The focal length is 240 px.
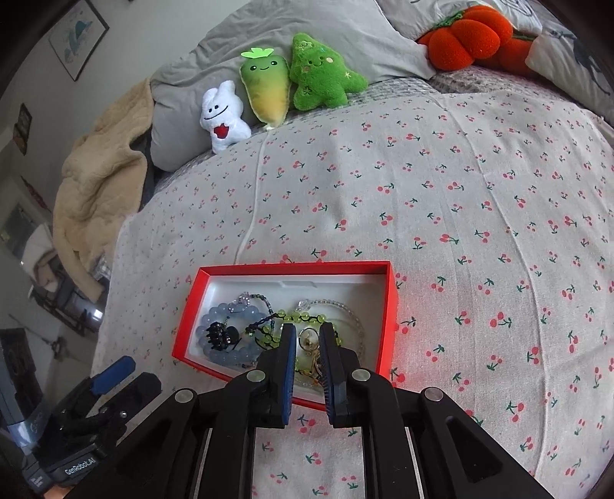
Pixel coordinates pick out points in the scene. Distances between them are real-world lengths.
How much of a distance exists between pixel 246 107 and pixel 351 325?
22.00 inches

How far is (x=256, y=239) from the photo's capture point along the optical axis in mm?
281

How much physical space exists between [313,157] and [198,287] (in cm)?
21.6

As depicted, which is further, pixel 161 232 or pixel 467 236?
pixel 161 232

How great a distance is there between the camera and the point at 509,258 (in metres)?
0.147

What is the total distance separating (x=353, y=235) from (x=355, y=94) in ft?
1.321

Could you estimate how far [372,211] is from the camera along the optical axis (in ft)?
0.763

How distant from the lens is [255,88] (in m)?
0.396

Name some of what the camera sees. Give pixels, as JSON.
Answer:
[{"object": "small gold ring", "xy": [307, 338]}, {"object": "green bead bracelet", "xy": [303, 319]}]

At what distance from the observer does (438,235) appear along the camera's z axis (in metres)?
0.190

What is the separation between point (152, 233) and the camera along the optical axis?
442 mm

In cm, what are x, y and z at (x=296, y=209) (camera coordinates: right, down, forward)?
(-1.5, -7.2, 27.9)

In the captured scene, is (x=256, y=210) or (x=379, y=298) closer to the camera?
(x=379, y=298)

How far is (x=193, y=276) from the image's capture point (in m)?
0.296

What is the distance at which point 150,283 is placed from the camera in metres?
0.361

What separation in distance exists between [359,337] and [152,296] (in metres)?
0.351

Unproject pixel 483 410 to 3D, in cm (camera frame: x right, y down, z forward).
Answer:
(11.8, 9.4, 10.5)

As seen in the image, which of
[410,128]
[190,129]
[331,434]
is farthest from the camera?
[190,129]
